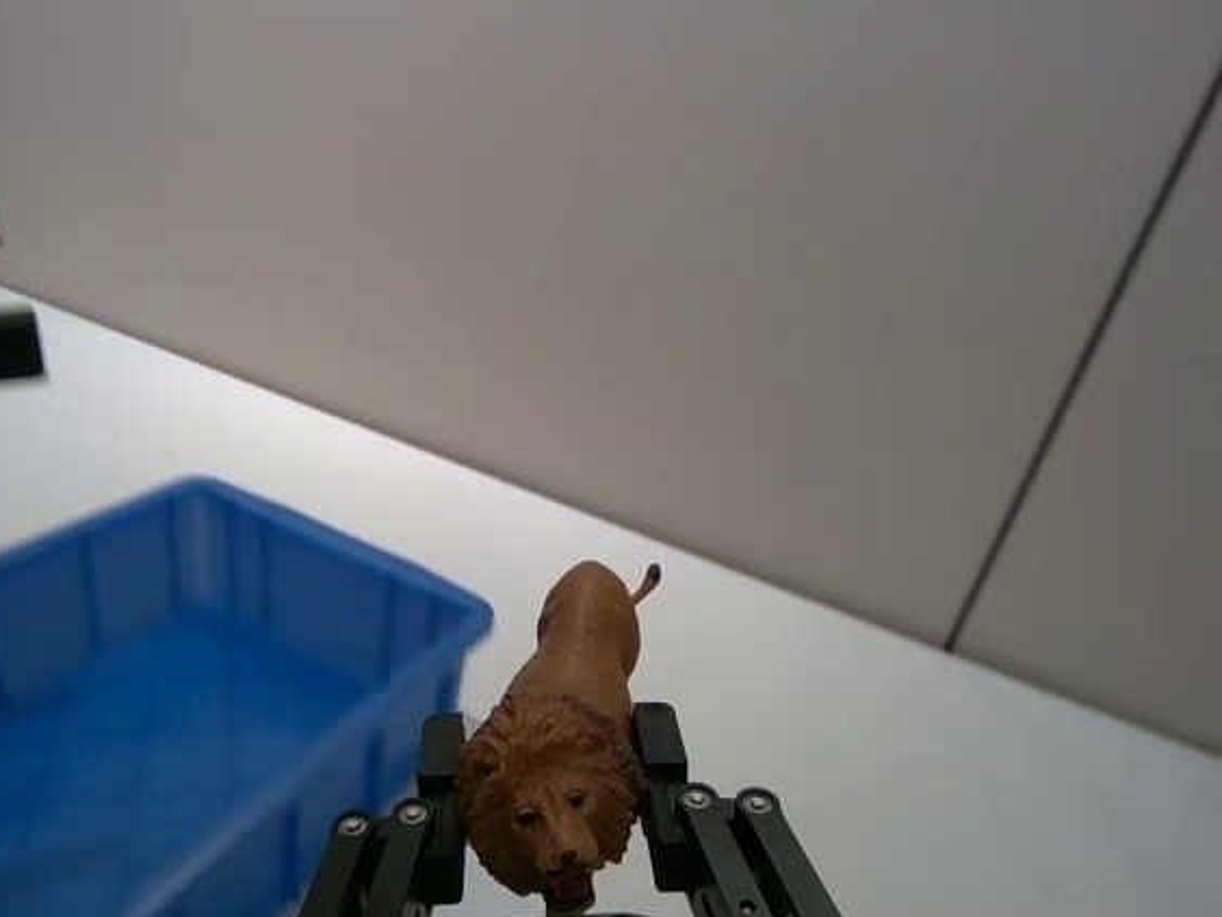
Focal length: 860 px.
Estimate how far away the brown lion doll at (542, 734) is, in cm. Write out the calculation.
Real span ≈ 2.8 cm
Edge pixels: (478, 729), (632, 741)
Span in pixels = sqrt((632 - 478)^2 + (741 - 729)^2) = 154 px
Depth = focal length * real span / span in pixels = 860 * 2.8 / 154 = 15.6 cm
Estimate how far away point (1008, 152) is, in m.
0.418
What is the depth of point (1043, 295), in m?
0.431
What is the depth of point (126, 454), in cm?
56.8
